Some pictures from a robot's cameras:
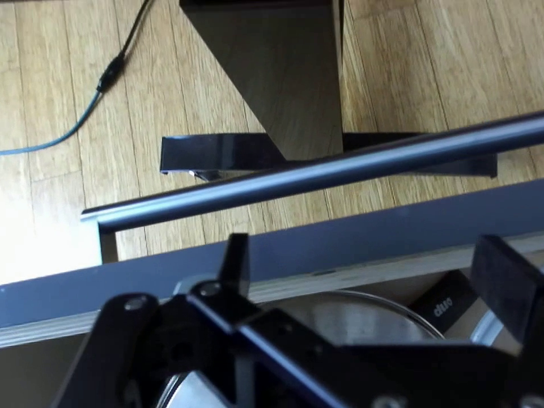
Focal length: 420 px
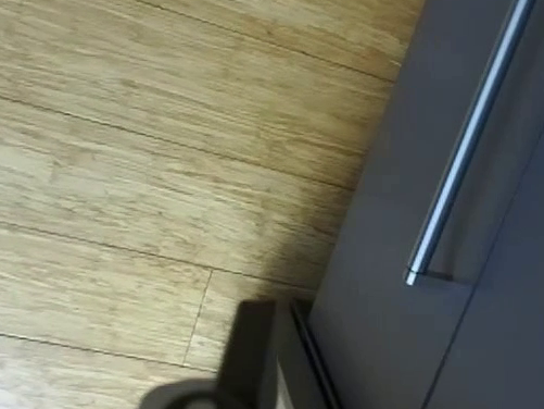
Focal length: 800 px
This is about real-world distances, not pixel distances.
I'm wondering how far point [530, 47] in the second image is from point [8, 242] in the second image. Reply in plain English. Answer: Approximately 60.9 centimeters.
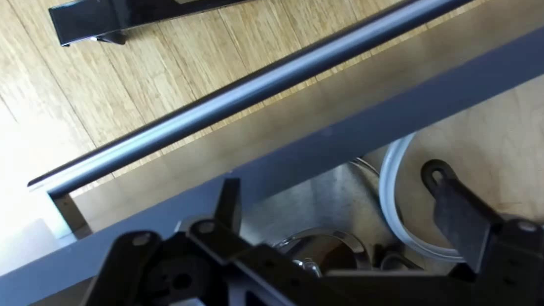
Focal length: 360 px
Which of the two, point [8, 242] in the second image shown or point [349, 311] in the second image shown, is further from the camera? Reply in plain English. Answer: Looks like point [8, 242] in the second image shown.
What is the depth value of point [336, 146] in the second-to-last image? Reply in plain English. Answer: Point [336, 146] in the second-to-last image sits about 93.6 centimeters away.
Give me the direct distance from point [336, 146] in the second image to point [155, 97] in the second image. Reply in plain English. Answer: 21.4 centimeters or so.
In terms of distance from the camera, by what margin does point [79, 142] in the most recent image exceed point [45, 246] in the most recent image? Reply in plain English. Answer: About 67.2 centimeters.
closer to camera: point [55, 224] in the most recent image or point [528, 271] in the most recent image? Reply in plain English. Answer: Point [528, 271] in the most recent image is closest.
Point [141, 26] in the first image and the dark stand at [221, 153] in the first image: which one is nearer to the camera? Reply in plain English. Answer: The dark stand at [221, 153] in the first image is nearer.
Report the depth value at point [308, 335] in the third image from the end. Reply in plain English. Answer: Estimated at 9.1 centimeters.
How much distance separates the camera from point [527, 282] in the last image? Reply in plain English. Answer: About 8.5 centimeters.
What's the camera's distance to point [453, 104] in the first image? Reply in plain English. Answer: Roughly 83.6 centimeters.
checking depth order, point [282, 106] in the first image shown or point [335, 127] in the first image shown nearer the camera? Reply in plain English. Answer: Point [282, 106] in the first image shown sits closer.
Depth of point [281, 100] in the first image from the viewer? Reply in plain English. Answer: 43.4 centimeters from the camera.
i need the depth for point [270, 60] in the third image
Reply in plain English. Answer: It's roughly 82.6 centimeters from the lens.
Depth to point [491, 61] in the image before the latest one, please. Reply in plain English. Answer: Somewhere near 54.8 centimeters.
